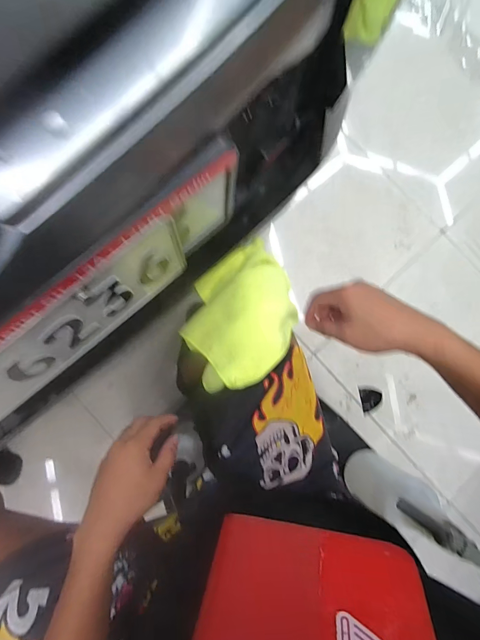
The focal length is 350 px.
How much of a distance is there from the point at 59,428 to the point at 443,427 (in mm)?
1108

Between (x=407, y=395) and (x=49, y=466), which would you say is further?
(x=407, y=395)

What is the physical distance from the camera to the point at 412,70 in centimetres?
124.5

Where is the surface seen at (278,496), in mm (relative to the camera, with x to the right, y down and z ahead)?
(55, 251, 497)

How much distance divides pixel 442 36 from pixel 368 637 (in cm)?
171.0

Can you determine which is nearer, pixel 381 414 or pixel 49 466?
pixel 49 466

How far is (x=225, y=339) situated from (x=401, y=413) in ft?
2.57

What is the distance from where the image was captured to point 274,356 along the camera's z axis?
50.3 cm

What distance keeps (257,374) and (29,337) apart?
29.7 cm

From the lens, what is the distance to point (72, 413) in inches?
38.96

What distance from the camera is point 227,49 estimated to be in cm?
21.3

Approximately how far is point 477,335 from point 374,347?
958 mm

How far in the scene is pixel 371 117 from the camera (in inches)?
53.39

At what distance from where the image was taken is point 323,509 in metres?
0.48

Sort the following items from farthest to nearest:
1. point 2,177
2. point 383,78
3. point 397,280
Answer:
point 383,78, point 397,280, point 2,177

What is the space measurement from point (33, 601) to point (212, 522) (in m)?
0.25

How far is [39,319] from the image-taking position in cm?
24.5

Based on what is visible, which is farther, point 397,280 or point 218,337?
point 397,280

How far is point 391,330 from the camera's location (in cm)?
37.1

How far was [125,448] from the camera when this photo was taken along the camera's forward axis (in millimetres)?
414

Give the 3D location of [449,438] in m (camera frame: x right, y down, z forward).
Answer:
(0.620, 0.350, 1.031)

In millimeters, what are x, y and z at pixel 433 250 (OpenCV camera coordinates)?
(620, -223, 1120)

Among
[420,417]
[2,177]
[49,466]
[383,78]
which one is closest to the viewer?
[2,177]
